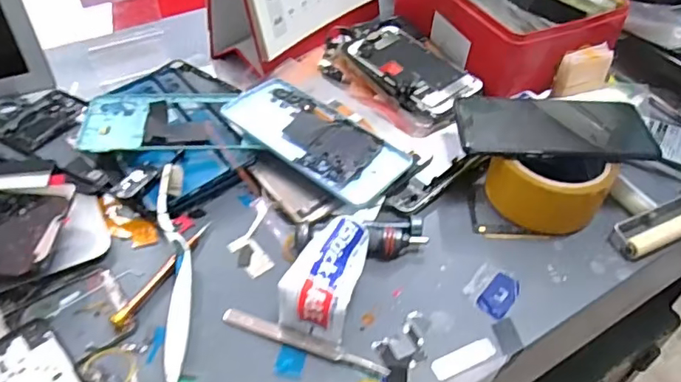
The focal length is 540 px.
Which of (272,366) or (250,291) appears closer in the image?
(272,366)

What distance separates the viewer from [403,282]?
1.325 feet

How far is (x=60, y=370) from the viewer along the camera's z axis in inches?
13.41

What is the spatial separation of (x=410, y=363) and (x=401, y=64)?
11.70 inches

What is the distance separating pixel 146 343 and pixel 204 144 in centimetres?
17.4

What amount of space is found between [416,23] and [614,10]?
0.203m

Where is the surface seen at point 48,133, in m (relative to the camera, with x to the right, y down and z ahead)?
(-0.259, -0.051, 0.477)

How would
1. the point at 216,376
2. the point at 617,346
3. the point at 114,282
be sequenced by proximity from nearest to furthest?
the point at 216,376 → the point at 114,282 → the point at 617,346

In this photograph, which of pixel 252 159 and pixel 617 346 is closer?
pixel 252 159

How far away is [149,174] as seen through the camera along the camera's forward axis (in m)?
0.443

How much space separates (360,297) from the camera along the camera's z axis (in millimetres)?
392

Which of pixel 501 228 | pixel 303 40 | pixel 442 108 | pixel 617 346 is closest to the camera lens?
pixel 501 228

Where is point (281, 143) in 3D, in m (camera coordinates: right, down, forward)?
(-0.050, -0.040, 0.451)

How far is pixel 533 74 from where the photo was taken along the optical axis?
0.532 meters

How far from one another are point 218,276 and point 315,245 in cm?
8.3

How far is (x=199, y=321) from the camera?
376 mm

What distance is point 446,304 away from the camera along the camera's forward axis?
0.390 meters

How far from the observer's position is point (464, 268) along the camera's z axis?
41.1 centimetres

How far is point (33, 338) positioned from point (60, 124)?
0.210m

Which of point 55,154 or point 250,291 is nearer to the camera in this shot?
point 250,291

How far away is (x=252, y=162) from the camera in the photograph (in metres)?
0.461

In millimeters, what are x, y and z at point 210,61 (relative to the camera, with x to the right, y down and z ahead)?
(-145, -144, 599)

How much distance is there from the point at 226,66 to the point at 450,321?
14.76 inches
